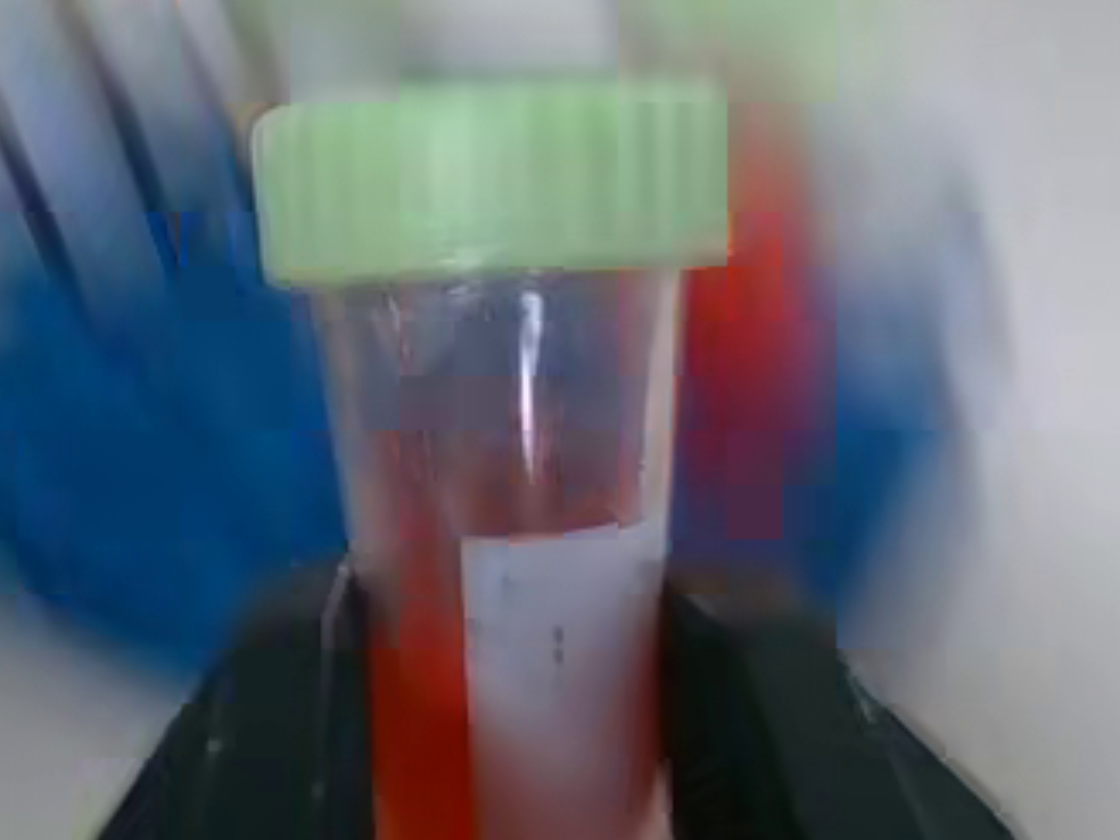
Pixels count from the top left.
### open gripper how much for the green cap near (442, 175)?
0.4 inches.

